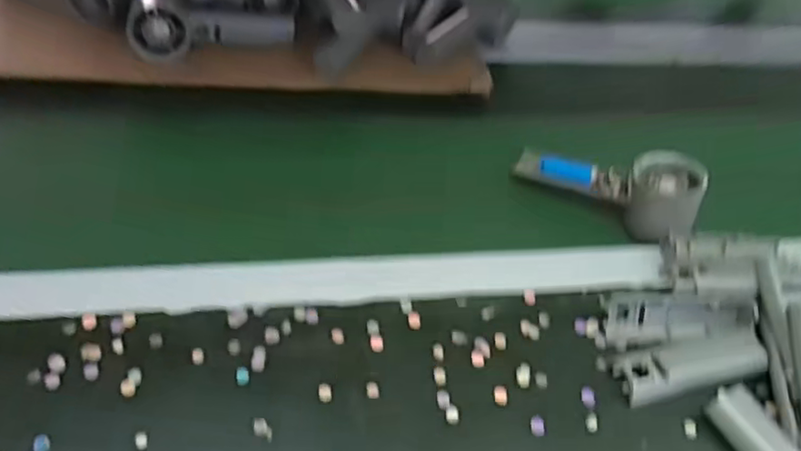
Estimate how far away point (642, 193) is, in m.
0.52
